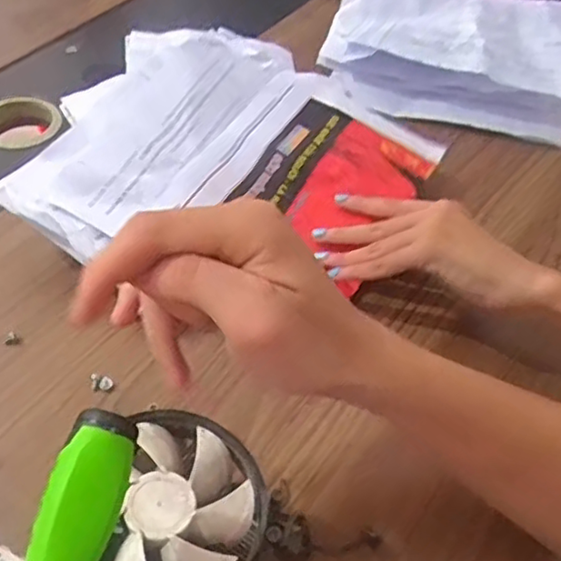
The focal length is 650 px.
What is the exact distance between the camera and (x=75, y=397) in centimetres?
38.4

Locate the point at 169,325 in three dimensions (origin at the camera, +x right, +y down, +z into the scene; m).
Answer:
(-0.048, 0.019, 0.280)

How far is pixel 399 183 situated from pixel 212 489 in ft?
0.962

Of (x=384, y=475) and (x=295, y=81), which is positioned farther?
(x=295, y=81)

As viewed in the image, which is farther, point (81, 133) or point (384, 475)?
point (81, 133)

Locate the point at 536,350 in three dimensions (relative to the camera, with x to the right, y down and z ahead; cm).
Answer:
(16.3, 4.5, 42.2)

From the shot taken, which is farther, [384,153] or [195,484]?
[384,153]

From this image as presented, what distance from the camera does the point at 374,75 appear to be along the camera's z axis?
0.638 meters

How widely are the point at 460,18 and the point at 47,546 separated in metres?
0.649

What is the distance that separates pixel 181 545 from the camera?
0.268m

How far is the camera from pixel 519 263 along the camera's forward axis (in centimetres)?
41.0

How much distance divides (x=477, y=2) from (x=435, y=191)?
0.265 meters

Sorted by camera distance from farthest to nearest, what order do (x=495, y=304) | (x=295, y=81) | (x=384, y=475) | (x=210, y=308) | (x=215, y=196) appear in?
(x=295, y=81)
(x=215, y=196)
(x=495, y=304)
(x=384, y=475)
(x=210, y=308)

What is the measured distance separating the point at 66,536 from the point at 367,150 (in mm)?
387

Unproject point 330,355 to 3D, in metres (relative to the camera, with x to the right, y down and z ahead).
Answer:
(0.020, 0.029, 0.255)

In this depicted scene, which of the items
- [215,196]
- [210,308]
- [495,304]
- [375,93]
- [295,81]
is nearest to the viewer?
[210,308]

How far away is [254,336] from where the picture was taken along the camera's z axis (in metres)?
0.234

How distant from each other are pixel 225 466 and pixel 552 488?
157 millimetres

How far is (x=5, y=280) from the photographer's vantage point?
44.0 cm

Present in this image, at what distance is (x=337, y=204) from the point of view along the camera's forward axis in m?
0.488

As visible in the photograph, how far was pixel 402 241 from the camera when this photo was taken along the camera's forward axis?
43.2 cm

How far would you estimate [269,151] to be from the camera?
50.8cm
